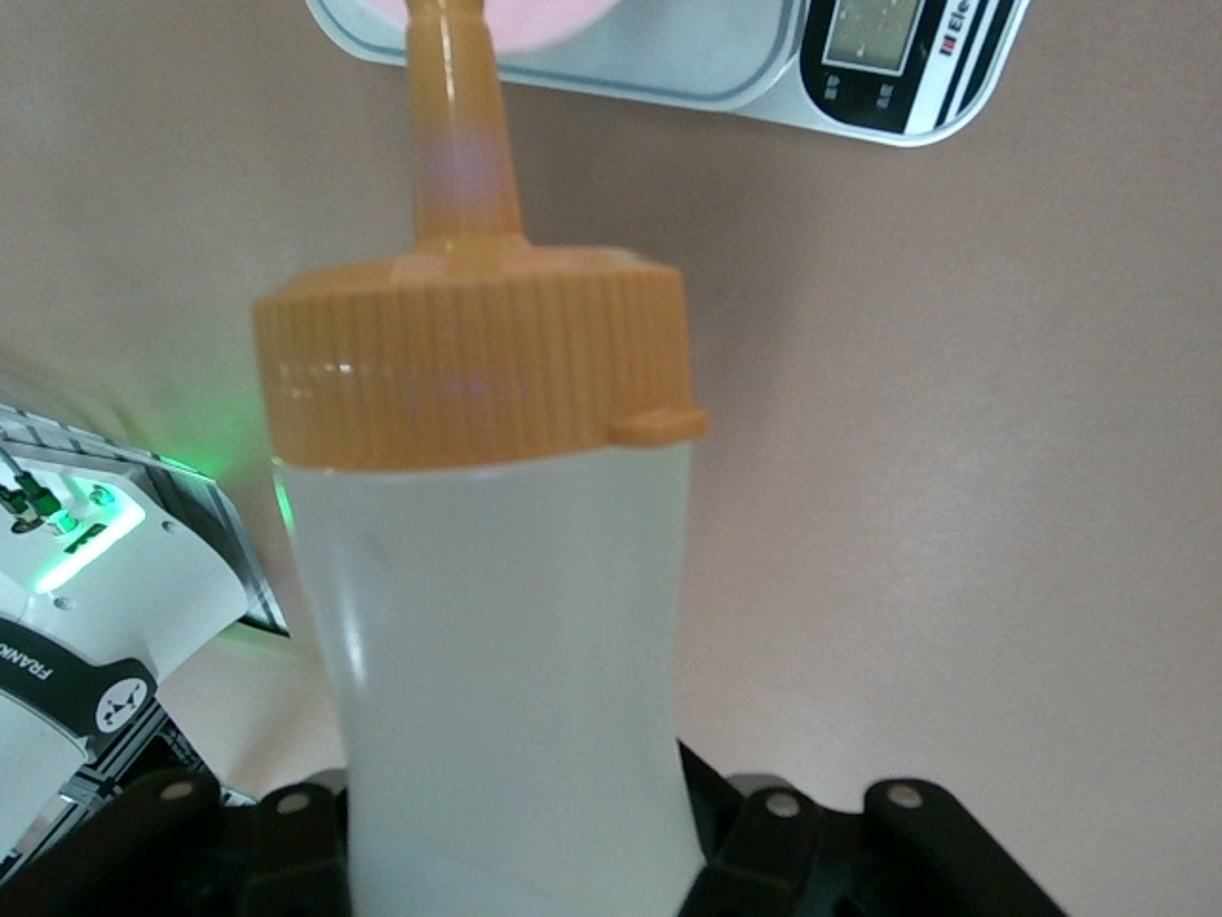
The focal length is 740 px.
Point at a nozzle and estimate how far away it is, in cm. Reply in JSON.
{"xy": [464, 186], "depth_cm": 25.2}
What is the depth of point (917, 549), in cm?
32.8
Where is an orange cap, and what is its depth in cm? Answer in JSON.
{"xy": [482, 348], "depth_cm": 7.4}
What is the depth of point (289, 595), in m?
0.57
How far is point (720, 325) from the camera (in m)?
0.29
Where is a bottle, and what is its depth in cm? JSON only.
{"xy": [485, 421], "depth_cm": 7.5}
